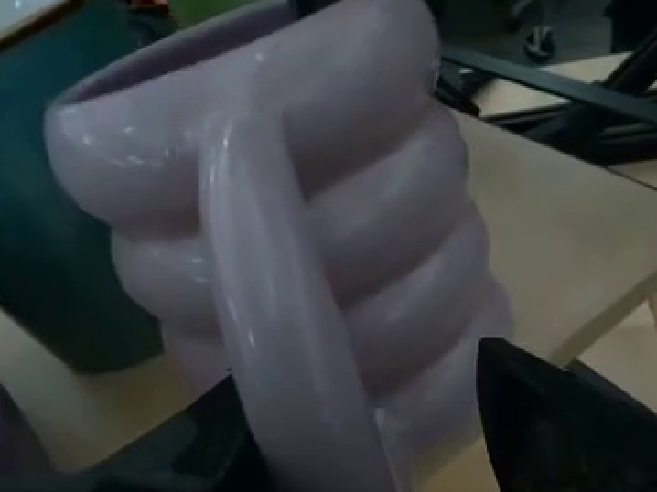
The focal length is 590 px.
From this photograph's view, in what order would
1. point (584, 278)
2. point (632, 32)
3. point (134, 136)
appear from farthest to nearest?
point (632, 32), point (584, 278), point (134, 136)

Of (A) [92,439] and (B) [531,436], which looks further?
(A) [92,439]

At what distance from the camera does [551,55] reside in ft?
7.312

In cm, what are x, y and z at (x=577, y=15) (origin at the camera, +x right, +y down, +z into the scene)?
(102.6, -94.9, 242.8)

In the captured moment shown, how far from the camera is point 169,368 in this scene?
21.4 cm

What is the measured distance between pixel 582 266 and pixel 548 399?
0.133 meters

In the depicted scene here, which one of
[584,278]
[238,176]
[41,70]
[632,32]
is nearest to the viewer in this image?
[238,176]

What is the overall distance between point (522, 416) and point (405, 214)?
0.132 feet

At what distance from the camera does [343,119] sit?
0.319 ft

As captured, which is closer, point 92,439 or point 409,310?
point 409,310

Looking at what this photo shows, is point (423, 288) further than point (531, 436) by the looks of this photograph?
Yes

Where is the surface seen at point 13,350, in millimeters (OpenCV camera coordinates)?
(-130, 43, 246)

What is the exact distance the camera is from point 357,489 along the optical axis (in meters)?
0.075

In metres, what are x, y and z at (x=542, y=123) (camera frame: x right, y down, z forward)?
(0.176, -0.100, 0.483)

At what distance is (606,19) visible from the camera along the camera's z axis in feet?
7.662

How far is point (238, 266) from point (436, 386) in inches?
2.41

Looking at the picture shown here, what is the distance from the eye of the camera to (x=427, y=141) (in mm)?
110

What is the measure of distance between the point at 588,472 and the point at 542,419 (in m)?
0.011

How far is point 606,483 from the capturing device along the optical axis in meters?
0.063

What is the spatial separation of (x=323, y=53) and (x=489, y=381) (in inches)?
2.37

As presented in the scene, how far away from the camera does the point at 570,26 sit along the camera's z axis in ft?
7.769

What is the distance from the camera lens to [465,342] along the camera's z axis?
0.401 feet

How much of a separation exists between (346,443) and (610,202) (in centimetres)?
18.0
